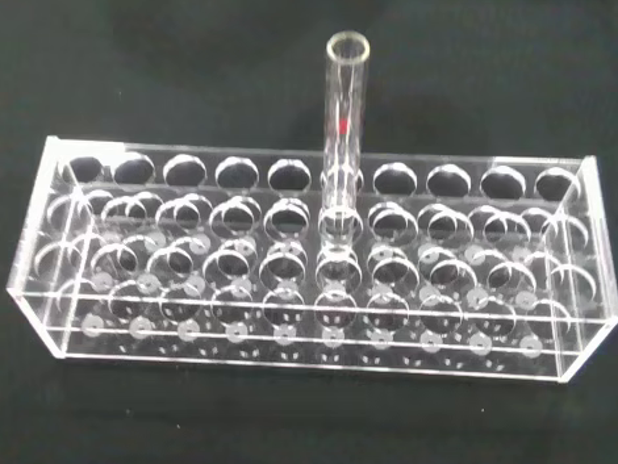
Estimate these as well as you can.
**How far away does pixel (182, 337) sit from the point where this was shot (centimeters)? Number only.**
38.4

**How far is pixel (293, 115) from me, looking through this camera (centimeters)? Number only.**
47.1

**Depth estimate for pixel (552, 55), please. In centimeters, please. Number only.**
49.8

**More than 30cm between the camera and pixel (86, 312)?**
yes

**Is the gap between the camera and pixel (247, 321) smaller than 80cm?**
yes

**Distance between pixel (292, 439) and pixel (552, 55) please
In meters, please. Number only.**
0.286

